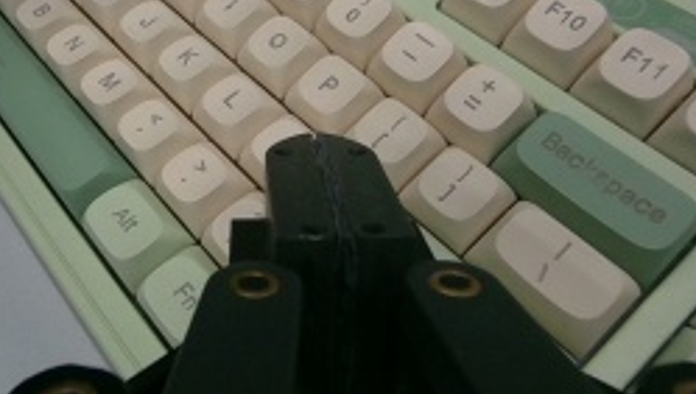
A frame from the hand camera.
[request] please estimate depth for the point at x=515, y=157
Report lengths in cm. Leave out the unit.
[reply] 13.0
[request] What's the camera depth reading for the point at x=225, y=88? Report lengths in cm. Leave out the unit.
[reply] 14.5
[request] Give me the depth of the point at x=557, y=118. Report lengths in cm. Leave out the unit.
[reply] 13.2
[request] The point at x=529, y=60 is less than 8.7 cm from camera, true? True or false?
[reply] False.
